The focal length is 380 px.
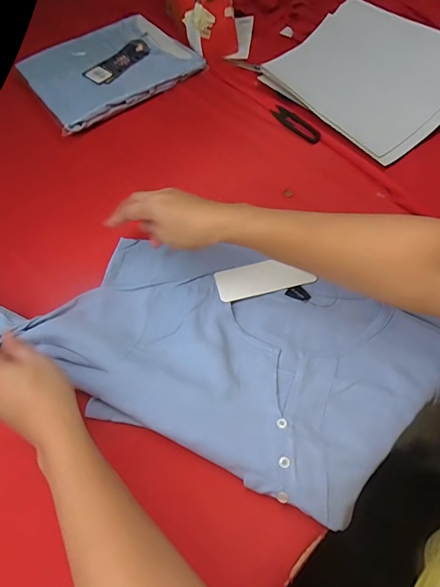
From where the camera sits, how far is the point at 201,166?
57.7 cm

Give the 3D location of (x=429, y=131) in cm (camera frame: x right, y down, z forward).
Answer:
(30.3, -23.4, 54.7)

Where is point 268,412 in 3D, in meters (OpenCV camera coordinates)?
(0.050, 0.122, 0.390)

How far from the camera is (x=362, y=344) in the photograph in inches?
16.96

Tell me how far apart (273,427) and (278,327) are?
0.11 meters

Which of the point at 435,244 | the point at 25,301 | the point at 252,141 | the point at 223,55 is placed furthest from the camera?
the point at 223,55

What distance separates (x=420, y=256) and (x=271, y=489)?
0.25 metres

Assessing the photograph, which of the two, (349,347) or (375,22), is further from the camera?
(375,22)

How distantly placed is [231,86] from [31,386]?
0.56 m

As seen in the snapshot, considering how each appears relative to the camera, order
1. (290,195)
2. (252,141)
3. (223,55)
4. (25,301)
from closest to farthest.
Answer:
(25,301), (290,195), (252,141), (223,55)

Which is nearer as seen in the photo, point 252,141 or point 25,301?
point 25,301

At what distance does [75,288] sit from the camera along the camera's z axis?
48.8 centimetres

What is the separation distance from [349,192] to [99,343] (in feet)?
1.27

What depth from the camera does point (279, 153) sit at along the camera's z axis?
0.58 metres

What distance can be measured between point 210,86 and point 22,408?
572 millimetres

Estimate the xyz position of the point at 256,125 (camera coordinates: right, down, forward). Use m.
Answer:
(0.059, -0.267, 0.607)

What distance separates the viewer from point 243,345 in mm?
435

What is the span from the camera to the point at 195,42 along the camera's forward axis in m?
0.67

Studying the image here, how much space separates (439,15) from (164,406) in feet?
2.28

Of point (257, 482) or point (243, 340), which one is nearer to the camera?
point (257, 482)

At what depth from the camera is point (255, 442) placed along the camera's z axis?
0.37 m

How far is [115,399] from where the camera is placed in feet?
1.31

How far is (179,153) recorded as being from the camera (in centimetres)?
58.8
